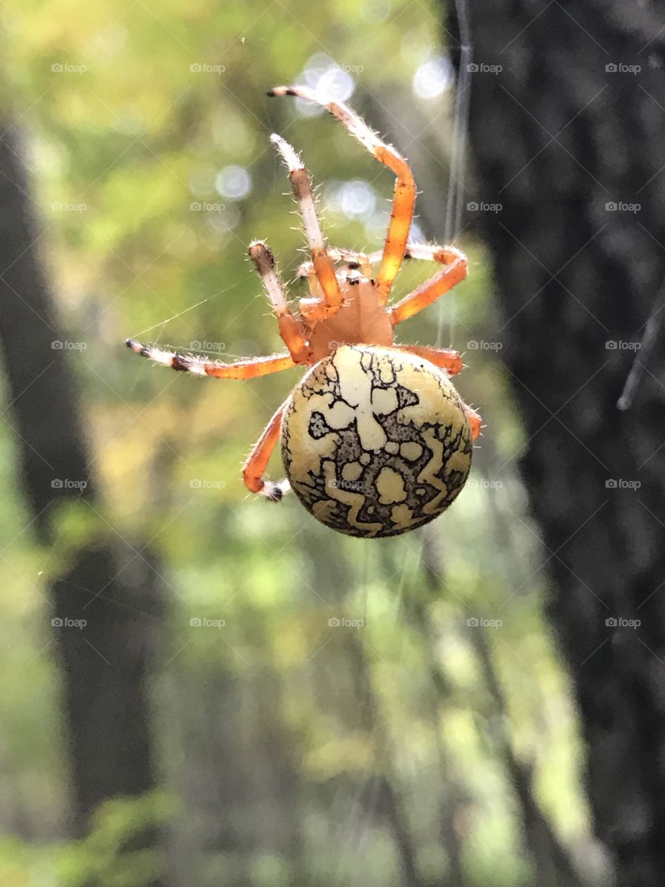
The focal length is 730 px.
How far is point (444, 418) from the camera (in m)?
0.042
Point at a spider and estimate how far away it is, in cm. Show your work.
Location: (357, 370)
Edges: (325, 100), (375, 537)
Apparent size = sqrt((375 - 325)^2 + (537 - 100)^2) = 440 px
Actual size ≈ 2.6 cm
Depth = focal length * actual size / apparent size = 730 * 2.6 / 440 = 4.3 cm
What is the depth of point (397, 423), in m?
0.041
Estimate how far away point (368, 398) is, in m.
0.041
